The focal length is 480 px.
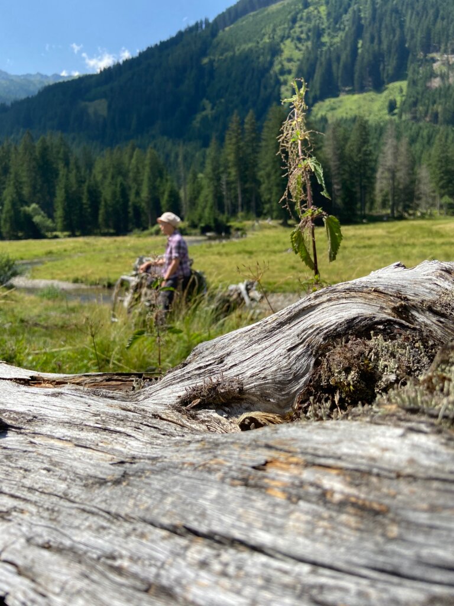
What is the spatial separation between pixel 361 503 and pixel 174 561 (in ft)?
1.72

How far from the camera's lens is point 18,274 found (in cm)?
1889

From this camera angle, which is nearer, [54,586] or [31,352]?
[54,586]

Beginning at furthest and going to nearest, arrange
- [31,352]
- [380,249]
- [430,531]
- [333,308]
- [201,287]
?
[380,249] → [201,287] → [31,352] → [333,308] → [430,531]

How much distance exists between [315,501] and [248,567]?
239 mm

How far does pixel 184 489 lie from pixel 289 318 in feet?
5.12

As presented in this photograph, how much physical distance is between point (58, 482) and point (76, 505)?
22 centimetres

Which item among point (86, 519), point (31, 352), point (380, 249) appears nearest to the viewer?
point (86, 519)

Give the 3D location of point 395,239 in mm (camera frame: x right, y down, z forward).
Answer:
(15782, -5942, 45125)

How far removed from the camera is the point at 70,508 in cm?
170

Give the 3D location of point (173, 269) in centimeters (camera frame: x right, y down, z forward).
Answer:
(-88, -55, 795)

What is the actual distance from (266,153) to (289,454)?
270ft

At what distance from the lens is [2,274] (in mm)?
17766

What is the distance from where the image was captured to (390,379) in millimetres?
2326

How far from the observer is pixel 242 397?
9.02 feet

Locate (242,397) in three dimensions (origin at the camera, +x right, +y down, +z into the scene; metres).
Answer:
(0.09, 0.54, 2.75)

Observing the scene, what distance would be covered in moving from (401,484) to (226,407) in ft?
5.22

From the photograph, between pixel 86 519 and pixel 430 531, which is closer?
pixel 430 531

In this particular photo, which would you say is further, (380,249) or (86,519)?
(380,249)

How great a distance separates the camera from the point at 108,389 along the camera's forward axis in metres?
3.54

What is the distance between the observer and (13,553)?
1.57 m

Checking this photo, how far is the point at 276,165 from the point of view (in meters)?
74.2

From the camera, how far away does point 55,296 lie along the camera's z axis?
1717 centimetres
